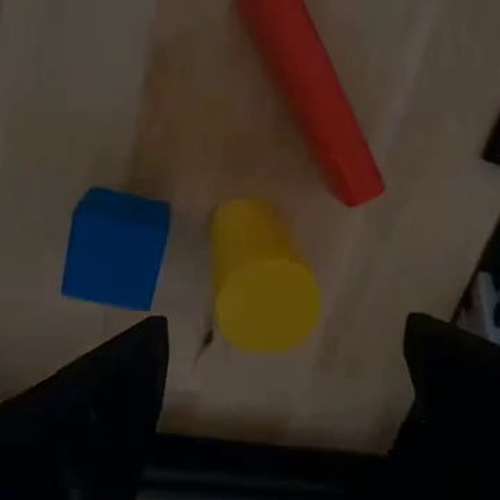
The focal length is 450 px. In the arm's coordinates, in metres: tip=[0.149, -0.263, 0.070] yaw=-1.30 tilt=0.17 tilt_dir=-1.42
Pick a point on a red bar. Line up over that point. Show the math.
Red bar: pixel (310, 68)
Going straight down, the gripper lands at: (280, 313)
Offset right in the picture: about 0.015 m
Offset up in the picture: about 0.061 m
Picture right, in the arm's axes = (cos(yaw), sin(yaw)) = (cos(-1.30), sin(-1.30)) = (0.267, -0.964)
Picture up, in the arm's axes = (-sin(yaw), cos(yaw)) = (0.964, 0.267)
Move = offset right * picture right + offset up * picture up = 0.015 * (0.267, -0.964) + 0.061 * (0.964, 0.267) = (0.063, 0.002) m
Target = tip + move = (0.149, -0.263) + (0.063, 0.002) = (0.212, -0.261) m
Length of the move = sqrt(0.063^2 + 0.002^2) = 0.063 m
Lined up before moving (within 0.02 m)? 0.063 >= 0.02, so no
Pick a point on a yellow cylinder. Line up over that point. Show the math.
Yellow cylinder: pixel (267, 303)
Going straight down, the gripper lands at: (280, 313)
Offset right in the picture: about -0.004 m
Offset up in the picture: about 0.003 m
Picture right, in the arm's axes = (cos(yaw), sin(yaw)) = (cos(-1.30), sin(-1.30)) = (0.267, -0.964)
Picture up, in the arm's axes = (-sin(yaw), cos(yaw)) = (0.964, 0.267)
Move = offset right * picture right + offset up * picture up = -0.004 * (0.267, -0.964) + 0.003 * (0.964, 0.267) = (0.002, 0.005) m
Target = tip + move = (0.149, -0.263) + (0.002, 0.005) = (0.151, -0.258) m
Length of the move = sqrt(0.002^2 + 0.005^2) = 0.005 m
Lined up before moving (within 0.02 m)? 0.005 < 0.02, so yes
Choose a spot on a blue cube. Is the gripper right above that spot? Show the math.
Blue cube: pixel (120, 221)
Going straight down, the gripper lands at: (280, 313)
Offset right in the picture: about -0.043 m
Offset up in the picture: about 0.018 m
Picture right, in the arm's axes = (cos(yaw), sin(yaw)) = (cos(-1.30), sin(-1.30)) = (0.267, -0.964)
Picture up, in the arm's axes = (-sin(yaw), cos(yaw)) = (0.964, 0.267)
Move = offset right * picture right + offset up * picture up = -0.043 * (0.267, -0.964) + 0.018 * (0.964, 0.267) = (0.006, 0.046) m
Target = tip + move = (0.149, -0.263) + (0.006, 0.046) = (0.155, -0.217) m
Length of the move = sqrt(0.006^2 + 0.046^2) = 0.046 m
Lined up (within 0.02 m)? 0.046 >= 0.02, so no
